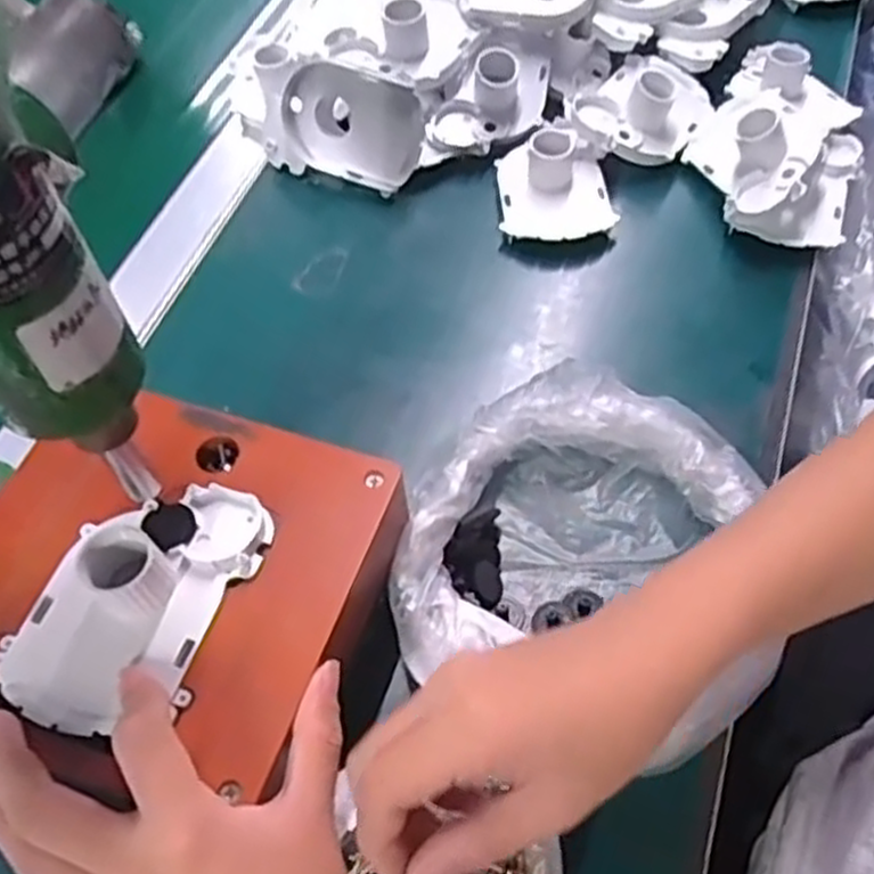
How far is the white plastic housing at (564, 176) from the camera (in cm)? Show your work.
Edges: (500, 217), (618, 217)
Real size ≈ 7.2 cm
Apparent size = 618 − 500 = 118 px
Focal length ≈ 860 px
Distance = focal length × real size / apparent size = 860 × 7.2 / 118 = 52.5 cm
